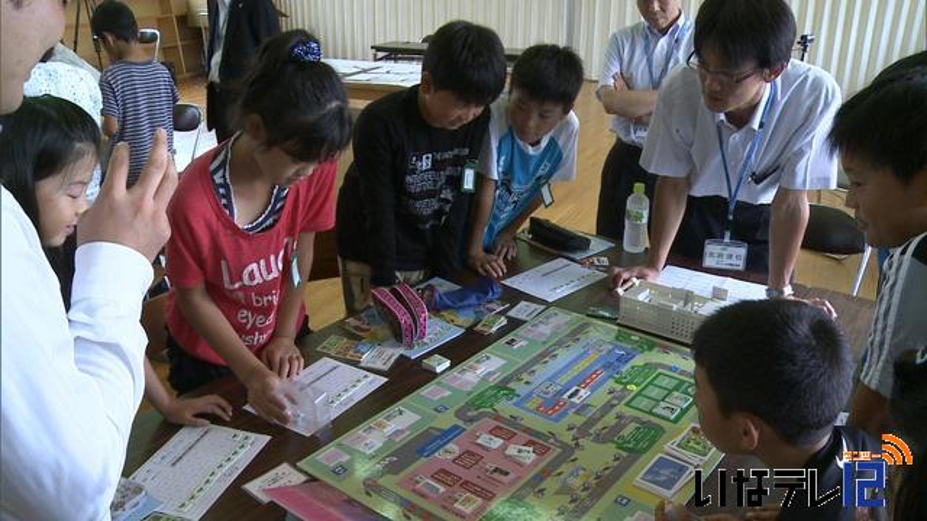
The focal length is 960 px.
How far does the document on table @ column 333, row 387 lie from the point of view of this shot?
2.05 m
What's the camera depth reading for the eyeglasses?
2.30 m
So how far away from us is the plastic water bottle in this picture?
2.73 m
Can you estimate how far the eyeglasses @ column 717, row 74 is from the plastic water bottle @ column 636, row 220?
0.56 m
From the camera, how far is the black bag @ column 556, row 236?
2.75 m
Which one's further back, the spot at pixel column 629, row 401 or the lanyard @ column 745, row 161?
the lanyard @ column 745, row 161
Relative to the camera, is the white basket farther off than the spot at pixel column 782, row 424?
yep
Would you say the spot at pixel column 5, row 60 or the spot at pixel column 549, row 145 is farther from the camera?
the spot at pixel column 549, row 145
